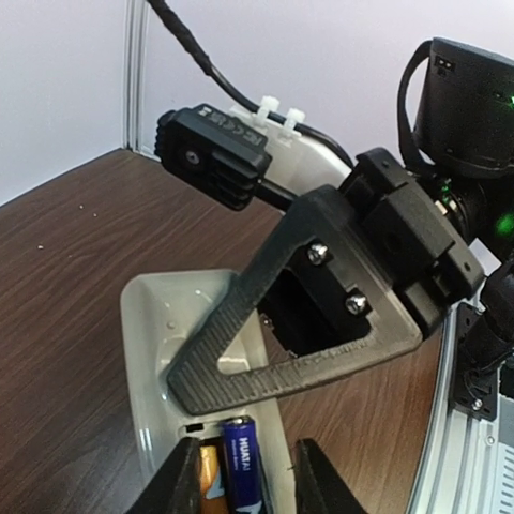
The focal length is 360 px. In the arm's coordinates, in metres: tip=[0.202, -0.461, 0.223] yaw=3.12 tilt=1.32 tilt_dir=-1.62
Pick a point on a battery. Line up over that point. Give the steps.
Battery: pixel (240, 441)
Where the gripper would land: (247, 454)
Gap right in the picture: about -0.002 m
Gap up in the picture: about 0.003 m
Picture right, in the arm's axes = (cos(yaw), sin(yaw)) = (cos(3.12), sin(3.12)) = (-1.000, 0.022)
Picture up, in the arm's axes = (-sin(yaw), cos(yaw)) = (-0.022, -1.000)
Move = gap right * picture right + gap up * picture up = -0.002 * (-1.000, 0.022) + 0.003 * (-0.022, -1.000) = (0.002, -0.003) m
Target = tip + move = (0.202, -0.461) + (0.002, -0.003) = (0.204, -0.464) m
Length of the move = sqrt(0.002^2 + (-0.003)^2) = 0.004 m
Already lined up (within 0.02 m)? 0.004 < 0.02, so yes
